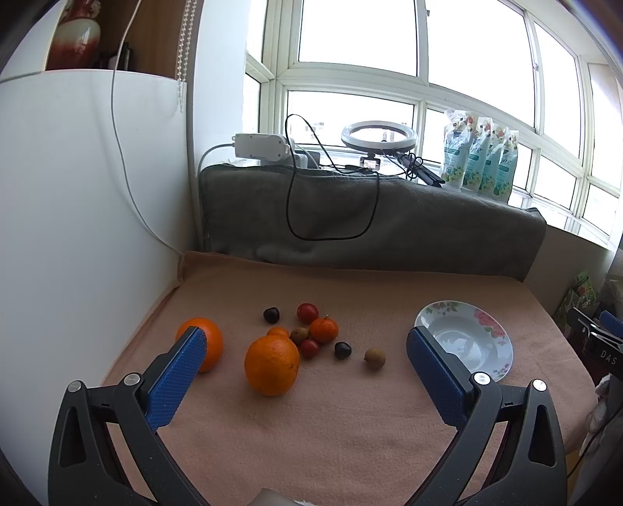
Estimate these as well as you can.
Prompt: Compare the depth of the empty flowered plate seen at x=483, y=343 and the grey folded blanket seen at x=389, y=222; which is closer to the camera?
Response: empty flowered plate

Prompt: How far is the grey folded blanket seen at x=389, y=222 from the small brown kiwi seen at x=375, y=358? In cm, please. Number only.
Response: 24.5

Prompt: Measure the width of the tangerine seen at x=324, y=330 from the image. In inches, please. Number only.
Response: 1.7

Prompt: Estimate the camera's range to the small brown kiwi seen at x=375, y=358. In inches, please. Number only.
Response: 11.2

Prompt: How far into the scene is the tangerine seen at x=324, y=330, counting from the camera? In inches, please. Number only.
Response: 12.6

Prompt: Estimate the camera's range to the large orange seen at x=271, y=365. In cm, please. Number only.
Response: 22.8

